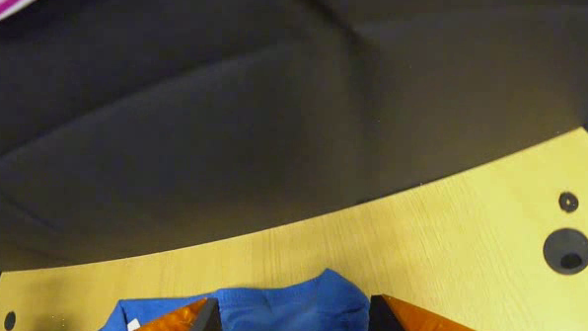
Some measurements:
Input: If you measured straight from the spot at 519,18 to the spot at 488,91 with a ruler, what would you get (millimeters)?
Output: Around 77 mm.
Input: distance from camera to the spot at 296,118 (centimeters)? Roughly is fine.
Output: The spot at 296,118 sits about 21 cm away.
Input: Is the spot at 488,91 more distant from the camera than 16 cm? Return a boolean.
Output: true
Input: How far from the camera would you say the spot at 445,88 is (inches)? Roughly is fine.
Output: Looks like 8 in.
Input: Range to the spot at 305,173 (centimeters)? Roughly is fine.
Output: The depth is 27 cm.
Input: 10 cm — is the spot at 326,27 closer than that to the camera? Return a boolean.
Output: false
